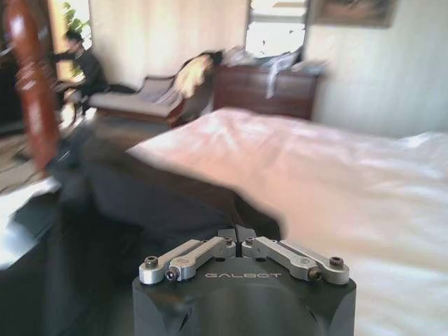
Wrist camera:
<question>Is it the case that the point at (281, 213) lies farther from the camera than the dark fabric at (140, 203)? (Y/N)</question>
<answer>Y</answer>
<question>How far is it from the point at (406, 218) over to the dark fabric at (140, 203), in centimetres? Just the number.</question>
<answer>59.5</answer>
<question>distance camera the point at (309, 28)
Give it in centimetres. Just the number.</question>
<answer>317.7</answer>
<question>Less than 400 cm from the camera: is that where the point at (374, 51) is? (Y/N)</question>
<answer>Y</answer>
